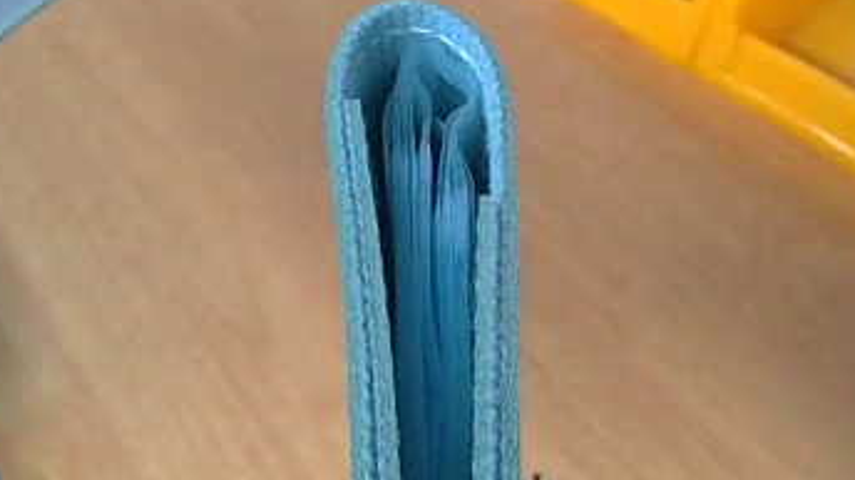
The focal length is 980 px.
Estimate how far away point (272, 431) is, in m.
0.434
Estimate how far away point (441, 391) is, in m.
0.081
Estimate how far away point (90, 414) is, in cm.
46.4
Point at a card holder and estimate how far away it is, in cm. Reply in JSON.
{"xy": [421, 105], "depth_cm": 9.0}
